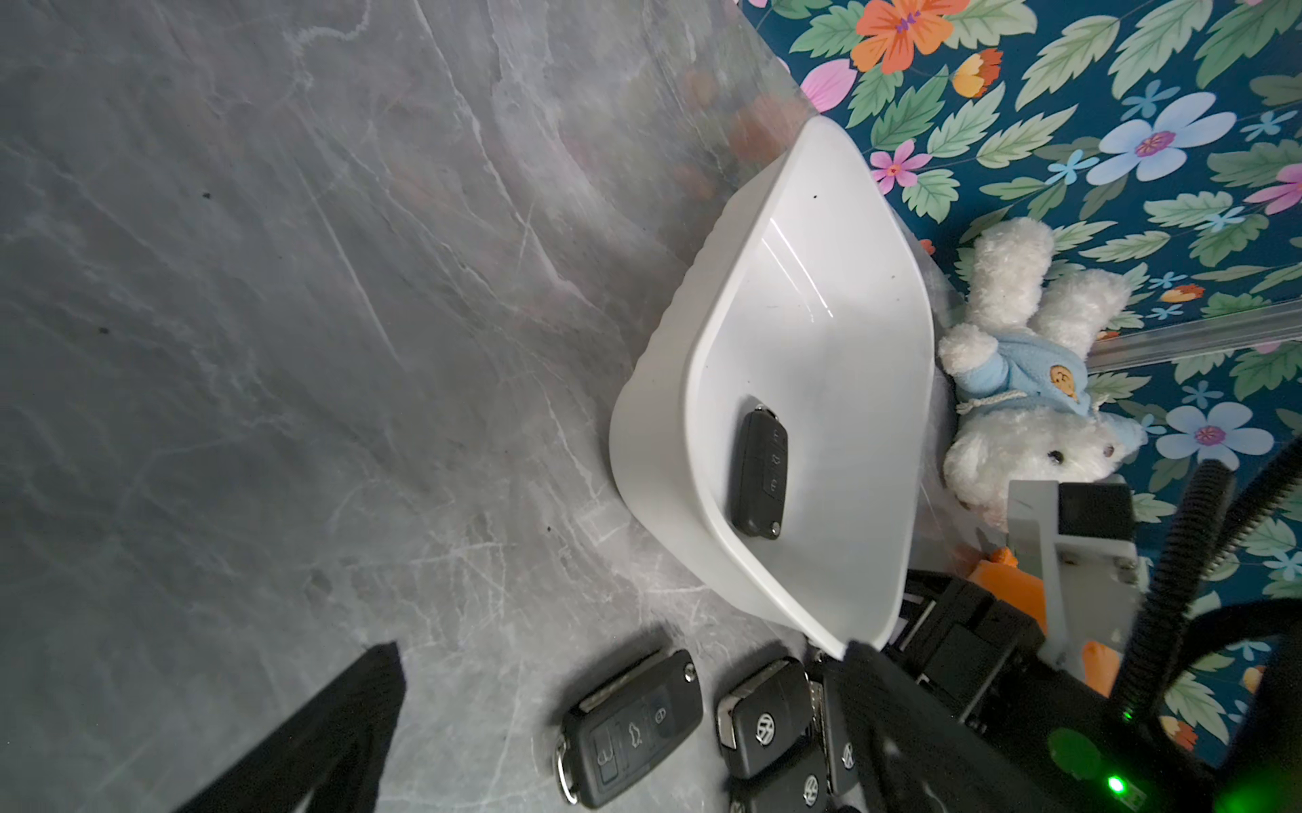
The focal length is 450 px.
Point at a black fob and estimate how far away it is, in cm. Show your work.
Position in the image: (766, 709)
Edge pixels: (740, 685), (788, 749)
Span in pixels = √((788 − 740)² + (749 − 685)²) = 80 px
True span ≈ 4.1 cm
Depth = focal length × true span ÷ span in pixels = 450 × 4.1 ÷ 80 = 23.1 cm
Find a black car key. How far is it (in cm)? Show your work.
Position in the image: (639, 715)
Edge pixels: (558, 777), (697, 678)
Span in pixels = √((697 − 558)² + (777 − 678)²) = 171 px
True span ≈ 6.5 cm
Depth = focal length × true span ÷ span in pixels = 450 × 6.5 ÷ 171 = 17.1 cm
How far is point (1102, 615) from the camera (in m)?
0.189
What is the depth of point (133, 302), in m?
0.121
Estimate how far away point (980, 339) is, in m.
0.439
